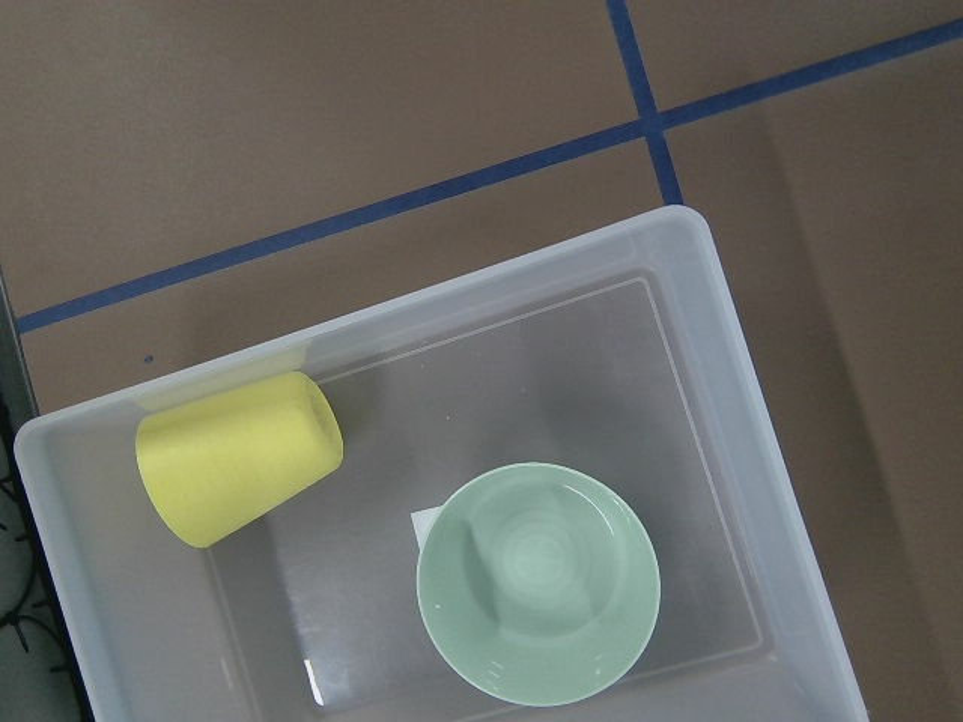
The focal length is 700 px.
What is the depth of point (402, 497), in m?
0.399
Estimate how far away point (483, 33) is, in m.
0.394
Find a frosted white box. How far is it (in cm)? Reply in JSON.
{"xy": [452, 300], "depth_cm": 32.1}
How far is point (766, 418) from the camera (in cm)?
27.8
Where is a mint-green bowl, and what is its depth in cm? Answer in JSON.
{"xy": [537, 581], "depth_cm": 38.7}
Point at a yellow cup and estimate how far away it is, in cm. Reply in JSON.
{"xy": [238, 455], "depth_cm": 34.1}
